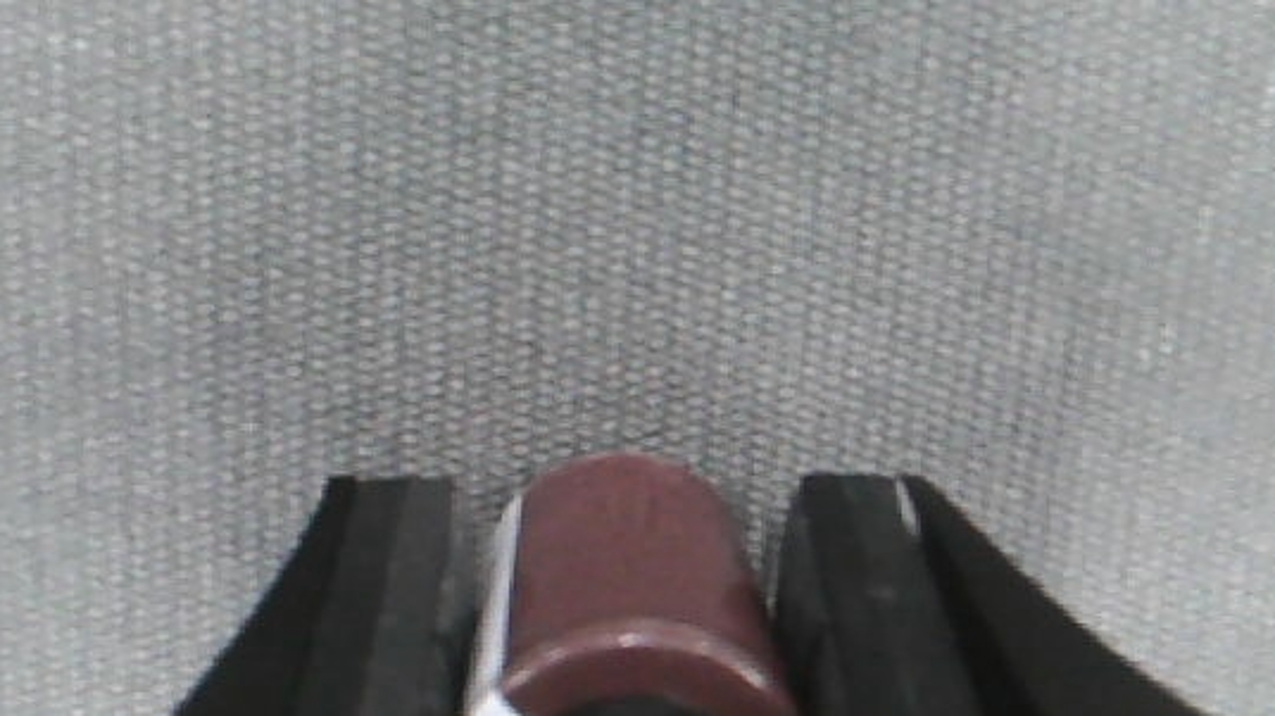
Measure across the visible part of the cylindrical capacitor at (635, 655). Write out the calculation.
Actual size ~ 2.4 cm
Edge pixels: (474, 655), (774, 655)
Size in the image = 774 - 474 = 300 px
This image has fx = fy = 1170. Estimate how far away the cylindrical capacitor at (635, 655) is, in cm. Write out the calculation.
Depth = focal length * actual size / size in the image = 1170 * 2.4 / 300 = 9.4 cm
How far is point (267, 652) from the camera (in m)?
0.086
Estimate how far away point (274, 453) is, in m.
0.129
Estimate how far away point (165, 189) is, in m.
0.122
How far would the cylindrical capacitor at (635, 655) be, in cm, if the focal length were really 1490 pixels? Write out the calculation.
Depth = focal length * actual size / size in the image = 1490 * 2.4 / 300 = 11.9 cm
